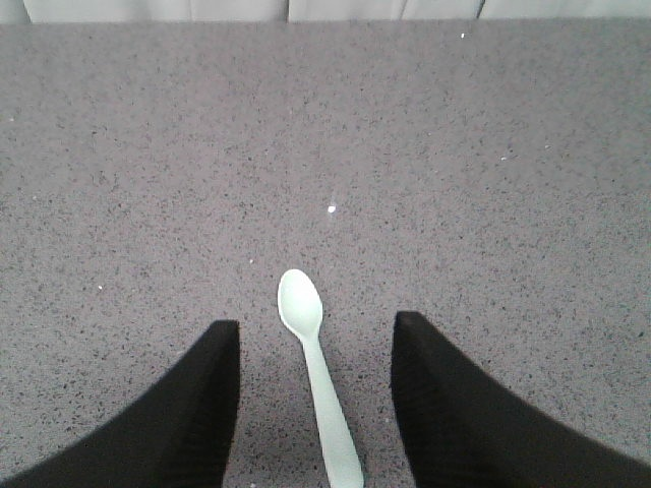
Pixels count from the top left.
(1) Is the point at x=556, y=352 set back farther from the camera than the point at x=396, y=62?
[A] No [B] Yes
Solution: A
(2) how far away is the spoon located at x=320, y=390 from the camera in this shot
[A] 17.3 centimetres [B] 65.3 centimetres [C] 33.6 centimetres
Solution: C
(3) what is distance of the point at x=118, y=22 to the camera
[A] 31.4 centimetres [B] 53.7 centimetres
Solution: B
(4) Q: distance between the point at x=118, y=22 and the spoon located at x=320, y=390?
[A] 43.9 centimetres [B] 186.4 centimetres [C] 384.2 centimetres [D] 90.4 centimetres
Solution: A
